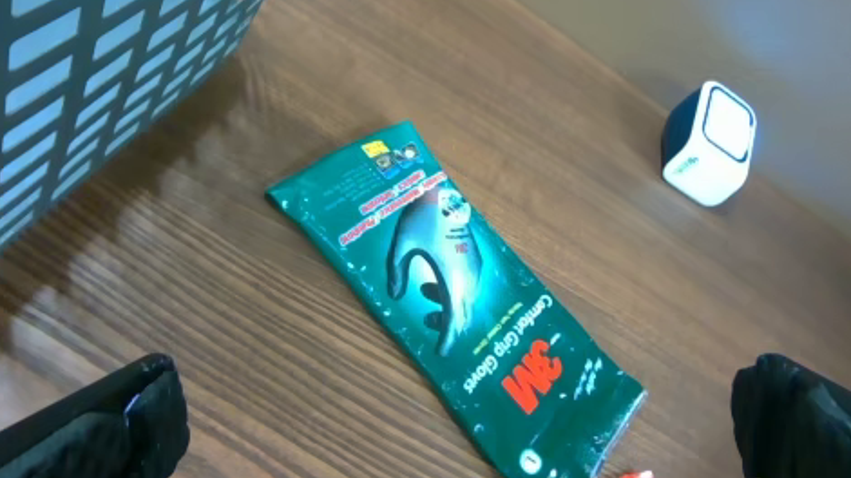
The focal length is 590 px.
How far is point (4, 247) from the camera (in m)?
0.302
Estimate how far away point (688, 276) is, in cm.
60.8
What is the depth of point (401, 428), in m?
0.359
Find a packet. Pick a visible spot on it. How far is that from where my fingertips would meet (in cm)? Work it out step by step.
Where the fingertips would meet: pixel (464, 384), depth ~ 9.5 cm
Packet: pixel (542, 399), depth ~ 41.2 cm
Forward = object depth - fingertip depth = 41.2 - 9.5 = 31.7 cm
Right of the fingertips ~ 5.2 cm
Down from the fingertips ~ 12.3 cm
Distance = sqrt(forward**2 + right**2 + down**2) = sqrt(31.7**2 + 5.2**2 + 12.3**2) = 34.4 cm
